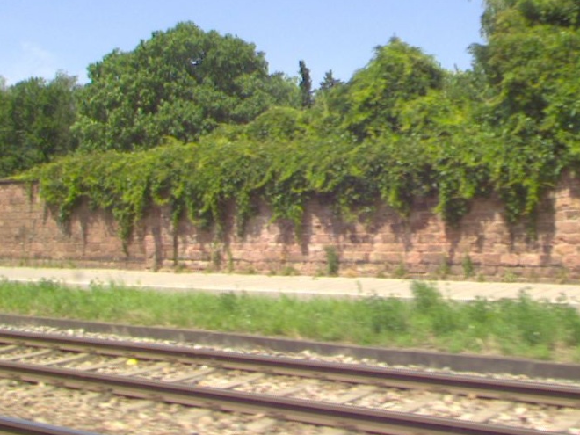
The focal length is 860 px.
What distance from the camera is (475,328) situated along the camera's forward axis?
881 cm

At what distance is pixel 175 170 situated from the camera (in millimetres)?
18310

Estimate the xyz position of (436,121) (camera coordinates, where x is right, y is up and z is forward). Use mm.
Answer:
(2676, 1668, 15523)

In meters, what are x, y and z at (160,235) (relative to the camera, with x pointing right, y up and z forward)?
(-2.78, -0.36, 18.87)

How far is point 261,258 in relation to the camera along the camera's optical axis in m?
17.5

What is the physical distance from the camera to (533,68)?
14.2 meters

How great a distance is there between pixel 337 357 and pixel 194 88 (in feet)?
208

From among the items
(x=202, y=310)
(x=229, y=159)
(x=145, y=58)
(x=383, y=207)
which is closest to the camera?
(x=202, y=310)

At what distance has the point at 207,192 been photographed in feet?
58.6

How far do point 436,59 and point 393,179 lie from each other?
2.87 metres

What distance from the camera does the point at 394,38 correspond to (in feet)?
56.5

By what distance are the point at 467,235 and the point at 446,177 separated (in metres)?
1.09

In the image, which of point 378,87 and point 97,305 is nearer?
point 97,305

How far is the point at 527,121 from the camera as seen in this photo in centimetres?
1415

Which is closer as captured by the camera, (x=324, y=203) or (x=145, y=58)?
(x=324, y=203)

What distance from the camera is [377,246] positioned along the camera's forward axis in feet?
52.7

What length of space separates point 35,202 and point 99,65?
184 ft

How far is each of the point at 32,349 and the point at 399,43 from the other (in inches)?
375

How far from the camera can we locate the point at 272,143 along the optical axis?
17949 millimetres

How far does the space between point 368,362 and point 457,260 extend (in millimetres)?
6856

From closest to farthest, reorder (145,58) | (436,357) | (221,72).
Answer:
(436,357), (145,58), (221,72)

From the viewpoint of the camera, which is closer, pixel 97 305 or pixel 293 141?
pixel 97 305

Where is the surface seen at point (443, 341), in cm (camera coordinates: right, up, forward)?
(157, -121, 870)
